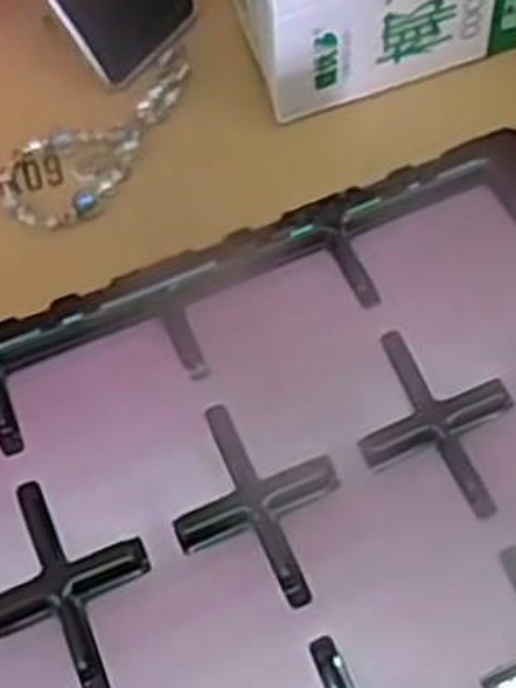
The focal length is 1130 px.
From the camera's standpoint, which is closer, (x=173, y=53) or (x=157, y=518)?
(x=157, y=518)

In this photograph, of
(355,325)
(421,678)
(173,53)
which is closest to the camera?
(421,678)

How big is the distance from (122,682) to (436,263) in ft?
0.713

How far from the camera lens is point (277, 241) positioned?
1.657 ft

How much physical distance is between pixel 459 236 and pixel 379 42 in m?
0.141

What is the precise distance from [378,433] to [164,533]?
0.316 feet

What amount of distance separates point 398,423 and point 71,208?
226 mm

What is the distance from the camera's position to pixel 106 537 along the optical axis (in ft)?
1.514

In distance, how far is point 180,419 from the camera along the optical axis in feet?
1.581

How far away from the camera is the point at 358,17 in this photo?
0.567 meters

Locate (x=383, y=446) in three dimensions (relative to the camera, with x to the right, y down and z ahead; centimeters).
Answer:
(5.2, 4.2, 47.0)

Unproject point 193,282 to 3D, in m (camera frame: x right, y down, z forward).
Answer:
(-0.028, -0.027, 0.501)

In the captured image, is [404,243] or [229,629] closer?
[229,629]

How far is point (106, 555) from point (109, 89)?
28.5 centimetres

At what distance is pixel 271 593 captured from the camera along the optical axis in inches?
17.62

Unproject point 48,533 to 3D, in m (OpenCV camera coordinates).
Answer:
(-0.083, 0.075, 0.463)

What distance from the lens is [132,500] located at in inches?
18.41

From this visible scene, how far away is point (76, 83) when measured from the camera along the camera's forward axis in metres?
0.633

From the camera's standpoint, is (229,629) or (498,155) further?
(498,155)

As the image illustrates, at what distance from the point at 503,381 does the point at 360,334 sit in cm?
6.5

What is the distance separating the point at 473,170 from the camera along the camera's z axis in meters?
0.514

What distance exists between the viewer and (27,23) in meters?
0.650

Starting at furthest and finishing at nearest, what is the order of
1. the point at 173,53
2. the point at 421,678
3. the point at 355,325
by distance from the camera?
the point at 173,53
the point at 355,325
the point at 421,678
